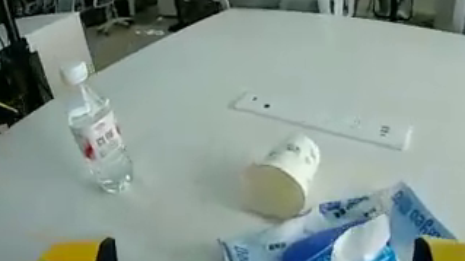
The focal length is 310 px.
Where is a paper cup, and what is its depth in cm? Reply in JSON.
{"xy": [279, 180], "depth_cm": 30.7}
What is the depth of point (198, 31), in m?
0.980
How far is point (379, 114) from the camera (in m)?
0.485
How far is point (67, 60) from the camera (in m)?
1.872
